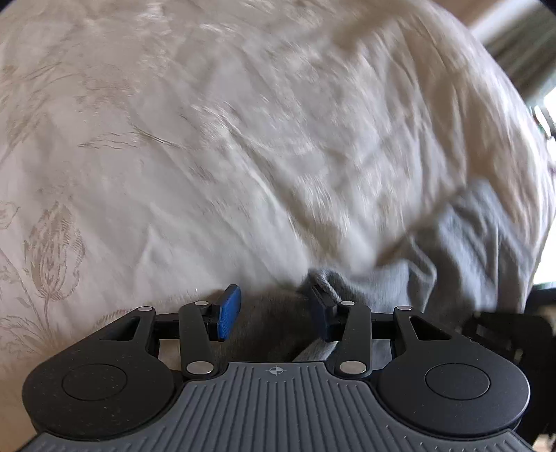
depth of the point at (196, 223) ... 15.8 cm
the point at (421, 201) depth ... 24.2 cm
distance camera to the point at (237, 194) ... 17.2 cm
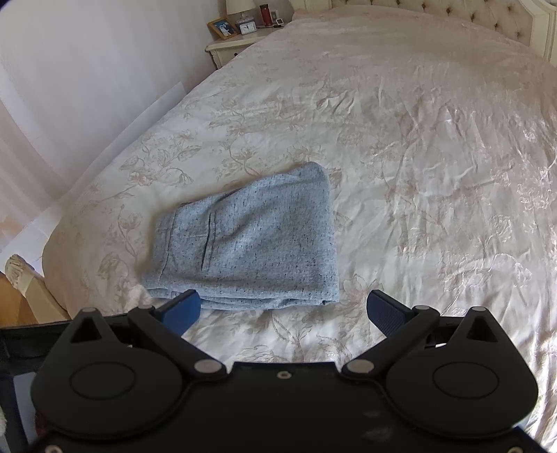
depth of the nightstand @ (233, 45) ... 128.6 cm
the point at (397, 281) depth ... 28.8 cm
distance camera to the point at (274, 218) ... 35.6 cm
